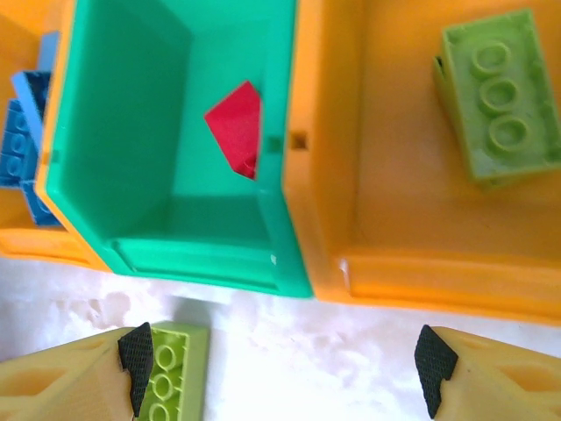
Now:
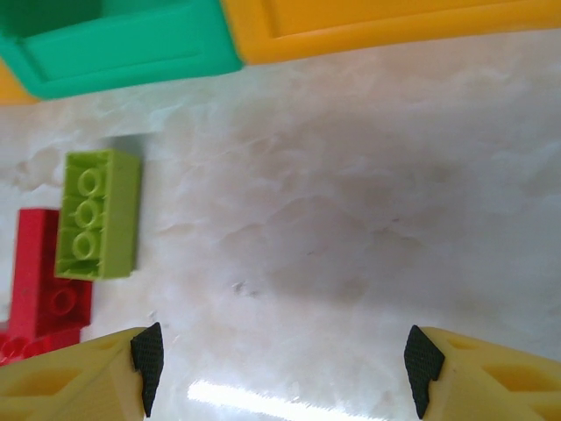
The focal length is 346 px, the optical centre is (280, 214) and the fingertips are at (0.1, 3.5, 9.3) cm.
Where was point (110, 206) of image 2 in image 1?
[185, 385]
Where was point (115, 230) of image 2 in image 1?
[188, 404]
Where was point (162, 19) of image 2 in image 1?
[246, 260]
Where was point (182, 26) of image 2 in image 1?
[264, 268]
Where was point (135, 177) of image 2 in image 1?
[204, 348]
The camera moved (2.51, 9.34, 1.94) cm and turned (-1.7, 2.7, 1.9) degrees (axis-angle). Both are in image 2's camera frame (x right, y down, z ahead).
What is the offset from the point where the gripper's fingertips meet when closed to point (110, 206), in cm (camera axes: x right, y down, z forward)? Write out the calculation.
In image 1: (185, 385)
Lens distortion: small
Without the rotation = (185, 385) rotated by (1.7, -2.7, -1.9) degrees = (174, 378)
Shift in y = 378 - 206 = 172 px
Pixels from centre = 378 - 214 = 164 px
Depth = (focal length × move down - pixels from centre × move ahead) / shift = (346 × 9.34 - 164 × 1.94) / 172 = (3231.64 - 318.16) / 172 = 2913.48 / 172 = 16.9 cm
Right of the camera = (x - centre x) × depth / focal length = (110 - 280) × 16.9 / 346 = -8.3 cm
Down from the camera = (y - centre y) × depth / focal length = (206 - 214) × 16.9 / 346 = -0.4 cm
Offset = (right, down, depth) - fingertips = (-8.3, -0.4, 16.9) - (0.1, 3.5, 9.3) = (-8.4, -3.9, 7.6) cm
Would closing now pinch that exact spot? no
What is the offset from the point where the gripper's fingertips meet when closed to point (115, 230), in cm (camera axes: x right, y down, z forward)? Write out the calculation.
In image 1: (188, 404)
Lens distortion: small
Without the rotation = (188, 404) rotated by (1.7, -2.7, -1.9) degrees = (178, 396)
Shift in y = 396 - 230 = 166 px
Pixels from centre = 396 - 214 = 182 px
Depth = (focal length × move down - pixels from centre × move ahead) / shift = (346 × 9.34 - 182 × 1.94) / 166 = (3231.64 - 353.08) / 166 = 2878.56 / 166 = 17.3 cm
Right of the camera = (x - centre x) × depth / focal length = (115 - 280) × 17.3 / 346 = -8.2 cm
Down from the camera = (y - centre y) × depth / focal length = (230 - 214) × 17.3 / 346 = 0.8 cm
Offset = (right, down, depth) - fingertips = (-8.2, 0.8, 17.3) - (0.1, 3.5, 9.3) = (-8.3, -2.7, 8.0) cm
Would closing now pinch that exact spot? no
